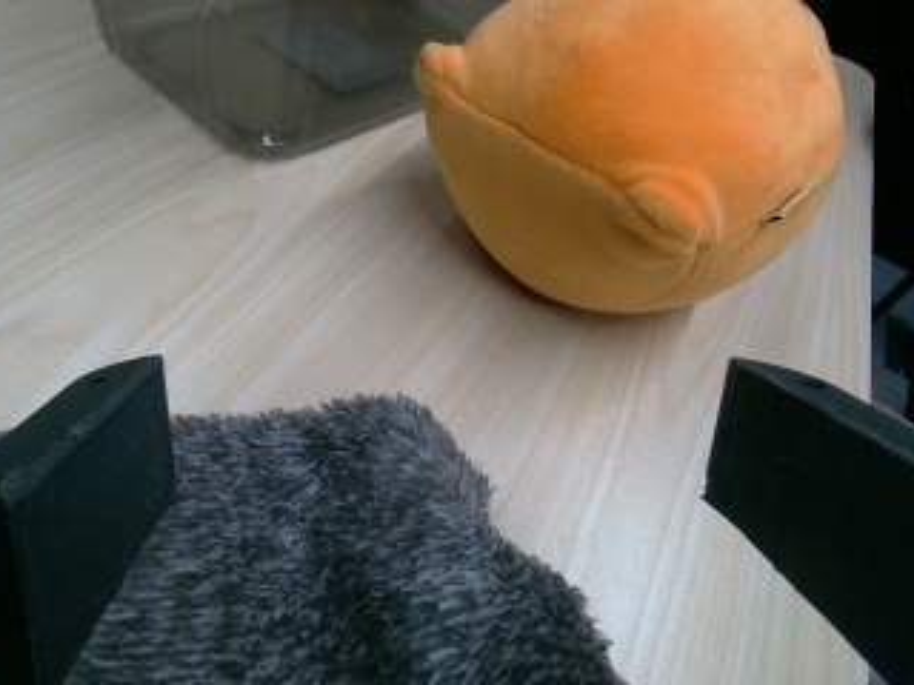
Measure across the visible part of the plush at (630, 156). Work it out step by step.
Actual size ≈ 12.2 cm
Edges: (438, 156), (841, 156)
Size in the image = 841 − 438 = 403 px
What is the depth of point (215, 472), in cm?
14.7
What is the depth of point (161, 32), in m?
0.25
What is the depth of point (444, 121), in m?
0.20
